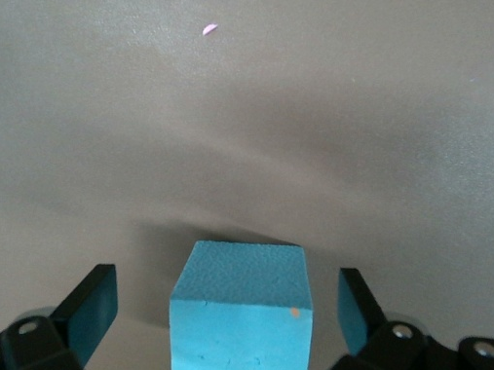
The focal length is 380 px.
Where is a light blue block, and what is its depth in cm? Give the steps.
Location: (241, 298)
Edge pixels: (170, 307), (312, 307)
Apparent span = 312 - 170 = 142 px
Actual span ≈ 5.8 cm
Depth = focal length × actual span / apparent span = 380 × 5.8 / 142 = 15.5 cm
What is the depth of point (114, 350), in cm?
22.5
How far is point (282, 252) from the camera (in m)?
0.199
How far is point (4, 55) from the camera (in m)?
0.198
